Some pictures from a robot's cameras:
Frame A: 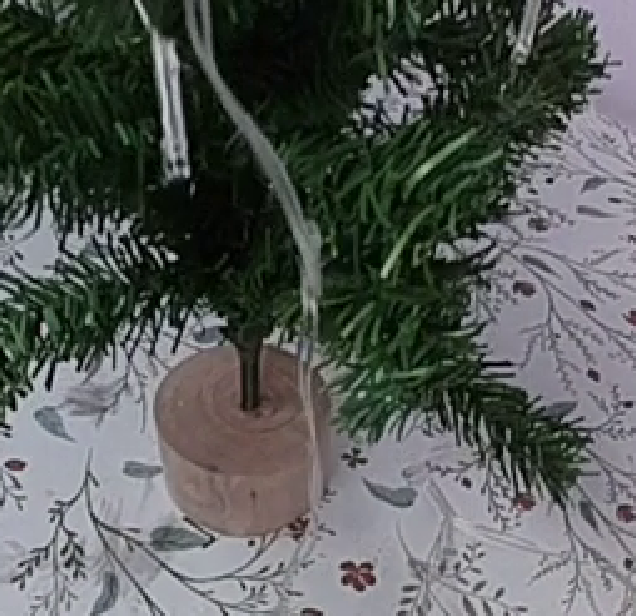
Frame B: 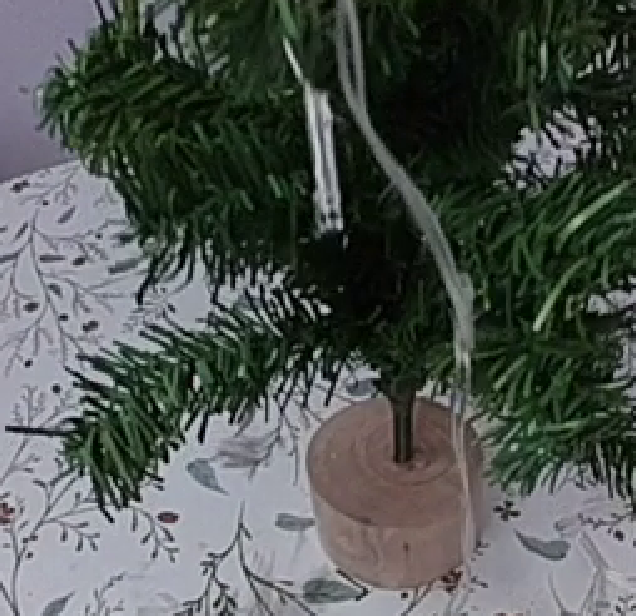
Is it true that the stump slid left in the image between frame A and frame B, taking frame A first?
no

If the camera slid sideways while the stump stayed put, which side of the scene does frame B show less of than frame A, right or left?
right

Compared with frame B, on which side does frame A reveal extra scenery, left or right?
right

